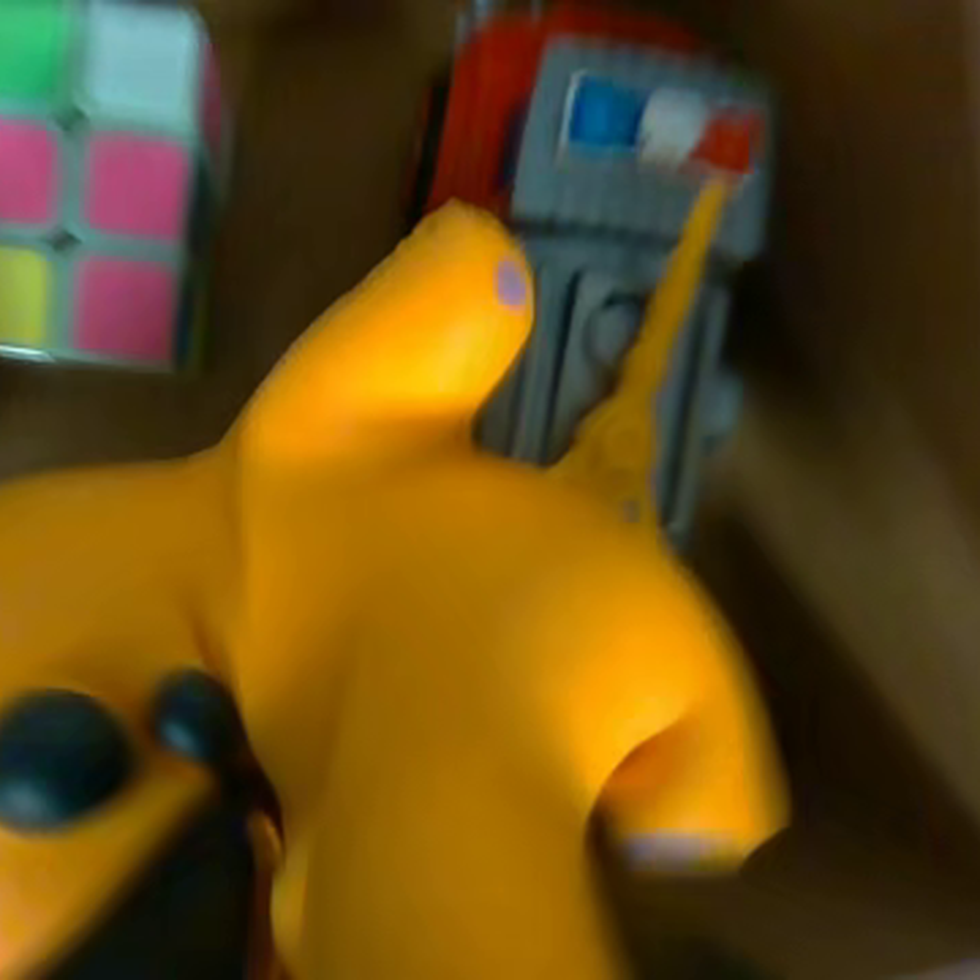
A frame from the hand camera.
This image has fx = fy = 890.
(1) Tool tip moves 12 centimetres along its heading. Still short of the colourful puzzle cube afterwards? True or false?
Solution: False
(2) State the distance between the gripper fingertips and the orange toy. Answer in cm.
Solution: 2.5 centimetres
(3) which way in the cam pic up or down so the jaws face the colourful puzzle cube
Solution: Up
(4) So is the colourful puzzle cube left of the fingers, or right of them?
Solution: Left
